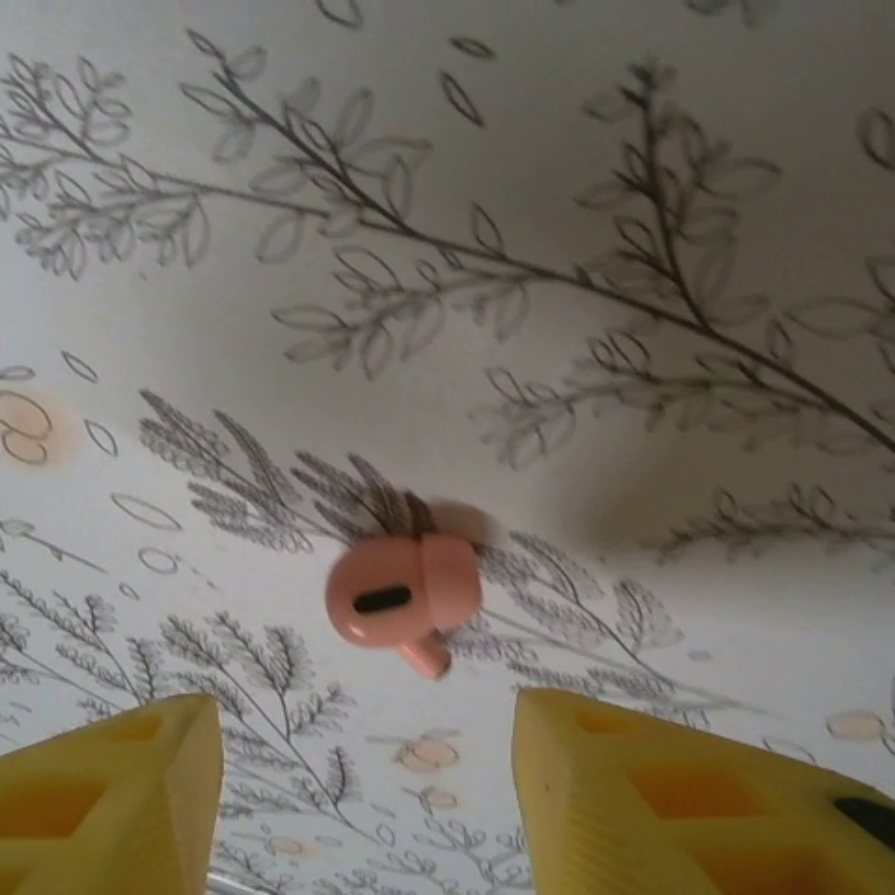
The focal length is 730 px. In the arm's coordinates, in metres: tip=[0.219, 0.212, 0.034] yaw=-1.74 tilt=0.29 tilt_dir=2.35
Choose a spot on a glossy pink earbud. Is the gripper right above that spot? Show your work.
Glossy pink earbud: pixel (399, 592)
Going straight down, the gripper lands at: (379, 645)
Offset right in the picture ≈ 0.003 m
Offset up in the picture ≈ 0.009 m
Picture right, in the arm's axes = (cos(yaw), sin(yaw)) = (cos(-1.74), sin(-1.74)) = (-0.168, -0.986)
Picture up, in the arm's axes = (-sin(yaw), cos(yaw)) = (0.986, -0.168)
Move = offset right × picture right + offset up × picture up = 0.003 × (-0.168, -0.986) + 0.009 × (0.986, -0.168) = (0.008, -0.004) m
New position = tip + move = (0.219, 0.212) + (0.008, -0.004) = (0.227, 0.208) m
Distance to move = √(0.008² + (-0.004)²) = 0.009 m
Lined up (within 0.02 m)? 0.009 < 0.02, so yes
